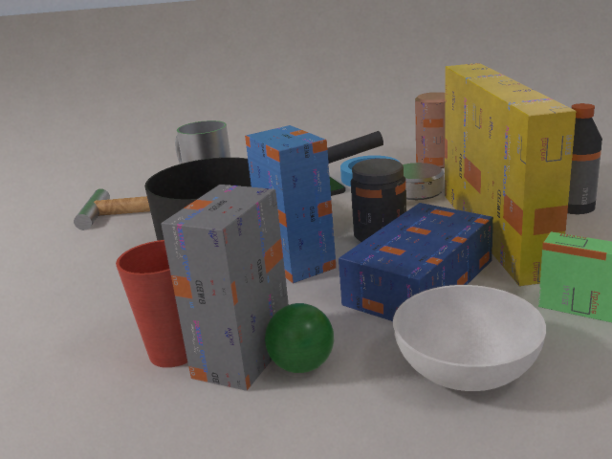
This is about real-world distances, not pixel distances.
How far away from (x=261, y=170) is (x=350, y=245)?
0.176 metres

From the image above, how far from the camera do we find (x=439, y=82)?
1759 millimetres

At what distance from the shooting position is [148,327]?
64.3 cm

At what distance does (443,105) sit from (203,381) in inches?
25.96

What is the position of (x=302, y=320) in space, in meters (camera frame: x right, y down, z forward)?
(-0.003, 0.085, 0.607)

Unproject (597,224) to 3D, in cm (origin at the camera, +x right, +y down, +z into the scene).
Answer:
(39.9, -0.7, 88.0)

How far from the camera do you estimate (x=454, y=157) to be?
0.938 metres

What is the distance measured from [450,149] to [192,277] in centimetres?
50.7

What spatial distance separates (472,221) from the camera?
776 mm

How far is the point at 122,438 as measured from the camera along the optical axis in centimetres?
57.6

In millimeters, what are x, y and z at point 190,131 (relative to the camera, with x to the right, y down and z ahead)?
(-195, -166, 1120)

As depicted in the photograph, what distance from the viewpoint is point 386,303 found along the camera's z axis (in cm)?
70.0

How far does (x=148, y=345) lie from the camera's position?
659 millimetres

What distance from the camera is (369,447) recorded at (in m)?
0.537

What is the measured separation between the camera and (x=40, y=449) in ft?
1.879

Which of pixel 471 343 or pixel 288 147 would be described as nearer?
pixel 471 343

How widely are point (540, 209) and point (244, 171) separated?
44.3 cm

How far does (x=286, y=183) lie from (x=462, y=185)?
29.5 cm

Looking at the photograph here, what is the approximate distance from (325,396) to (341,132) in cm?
87.2

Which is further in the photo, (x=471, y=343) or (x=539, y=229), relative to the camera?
(x=539, y=229)
